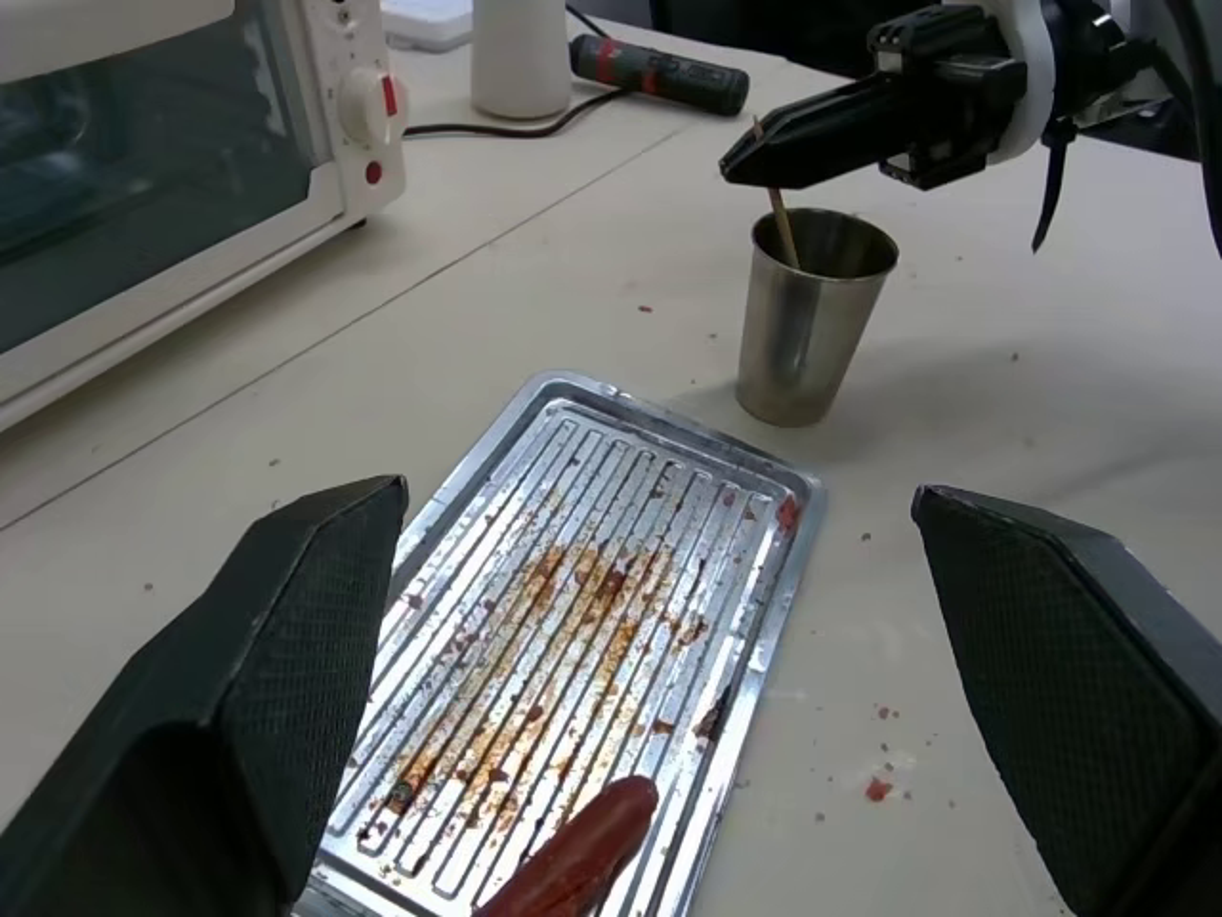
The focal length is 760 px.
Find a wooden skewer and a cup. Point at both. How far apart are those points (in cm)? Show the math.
Wooden skewer: pixel (783, 232), depth ~ 32.1 cm
Cup: pixel (812, 314), depth ~ 30.5 cm
Difference in the image plane ~ 3.9 cm
Depth difference = 32.1 - 30.5 = 1.6 cm
Distance = sqrt(difference in the image plane**2 + depth difference**2) = sqrt(3.9**2 + 1.6**2) = 4.2 cm
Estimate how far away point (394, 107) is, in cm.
39.8
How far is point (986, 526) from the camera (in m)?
0.09
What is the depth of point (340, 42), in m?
0.36
